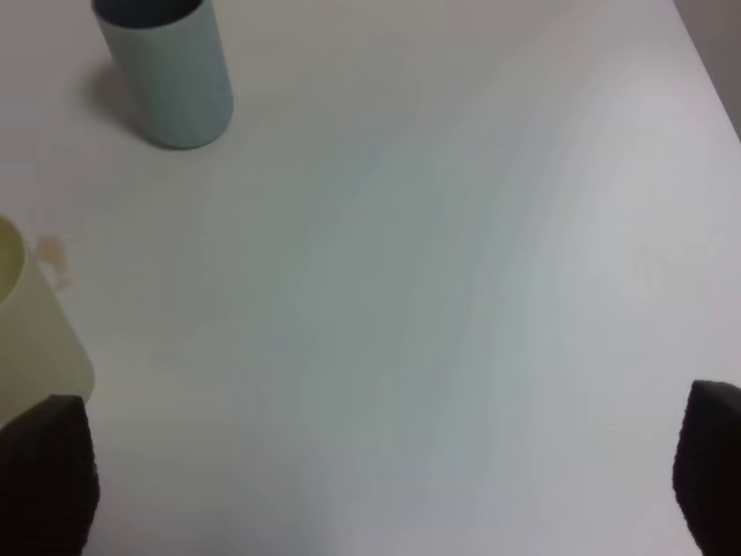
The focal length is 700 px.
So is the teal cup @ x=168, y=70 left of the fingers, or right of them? Left
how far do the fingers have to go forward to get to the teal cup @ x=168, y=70 12.8 inches
